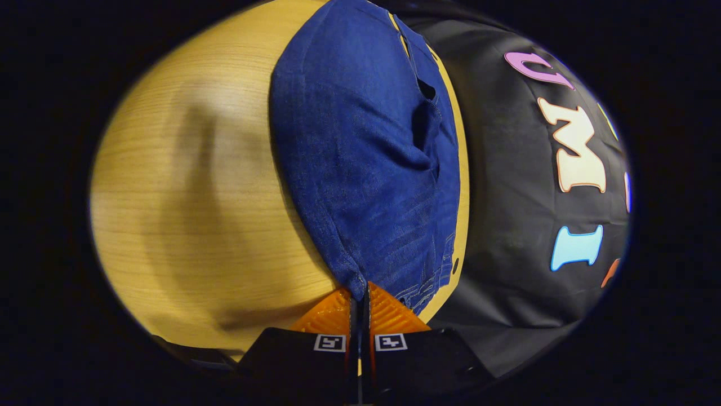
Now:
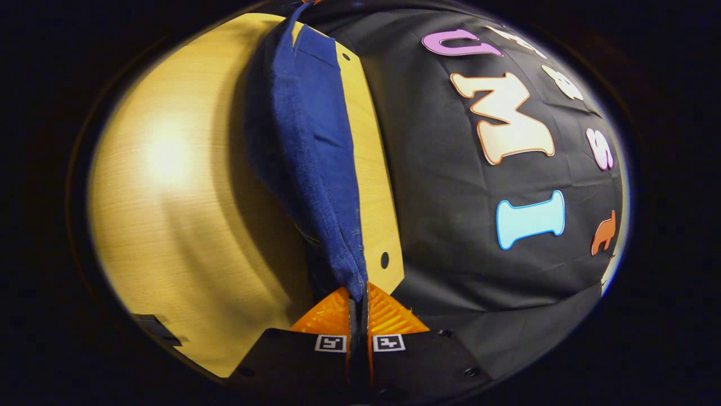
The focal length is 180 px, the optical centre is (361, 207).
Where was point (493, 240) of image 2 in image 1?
[547, 261]
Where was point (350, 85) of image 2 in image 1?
[449, 85]
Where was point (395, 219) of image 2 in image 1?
[468, 226]
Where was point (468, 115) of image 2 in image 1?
[550, 141]
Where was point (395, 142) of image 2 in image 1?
[484, 151]
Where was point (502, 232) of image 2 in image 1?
[555, 254]
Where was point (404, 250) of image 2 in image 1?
[466, 258]
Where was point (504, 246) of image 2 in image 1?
[553, 267]
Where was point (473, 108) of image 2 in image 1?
[555, 135]
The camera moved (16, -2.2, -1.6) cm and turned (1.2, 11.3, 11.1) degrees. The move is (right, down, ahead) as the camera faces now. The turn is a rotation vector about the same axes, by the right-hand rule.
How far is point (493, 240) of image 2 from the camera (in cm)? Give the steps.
Match in image 1: (547, 261)
Lens distortion: too large to triangulate
Depth by eye ≈ 46.9 cm
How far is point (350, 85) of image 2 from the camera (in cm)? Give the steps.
Match in image 1: (449, 85)
Lens distortion: too large to triangulate
Depth by eye ≈ 50.6 cm
